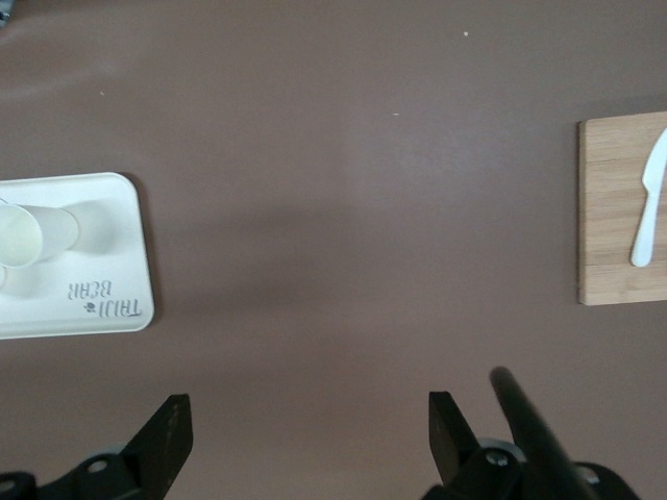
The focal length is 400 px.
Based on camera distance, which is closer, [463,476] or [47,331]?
[463,476]

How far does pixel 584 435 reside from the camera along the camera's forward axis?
565 millimetres

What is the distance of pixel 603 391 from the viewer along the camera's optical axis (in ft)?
1.816

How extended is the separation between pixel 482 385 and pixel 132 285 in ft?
1.663

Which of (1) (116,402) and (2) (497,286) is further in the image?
(1) (116,402)

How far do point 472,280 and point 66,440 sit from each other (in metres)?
0.645

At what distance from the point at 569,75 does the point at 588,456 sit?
20.52 inches

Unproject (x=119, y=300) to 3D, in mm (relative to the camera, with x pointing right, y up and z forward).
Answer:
(-305, -69, 564)

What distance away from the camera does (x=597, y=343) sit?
544mm

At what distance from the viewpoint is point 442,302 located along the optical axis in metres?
0.546

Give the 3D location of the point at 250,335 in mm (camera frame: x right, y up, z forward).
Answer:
(-120, -118, 566)

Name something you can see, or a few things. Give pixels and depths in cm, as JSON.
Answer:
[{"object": "cup", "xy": [36, 234], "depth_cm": 47.4}, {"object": "tray", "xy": [116, 208], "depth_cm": 54.3}]

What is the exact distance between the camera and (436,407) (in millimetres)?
136

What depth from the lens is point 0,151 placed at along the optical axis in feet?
1.775

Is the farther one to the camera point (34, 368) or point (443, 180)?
point (34, 368)

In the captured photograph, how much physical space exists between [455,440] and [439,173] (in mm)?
445

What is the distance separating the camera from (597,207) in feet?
1.650

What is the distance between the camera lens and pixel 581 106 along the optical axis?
0.498 m
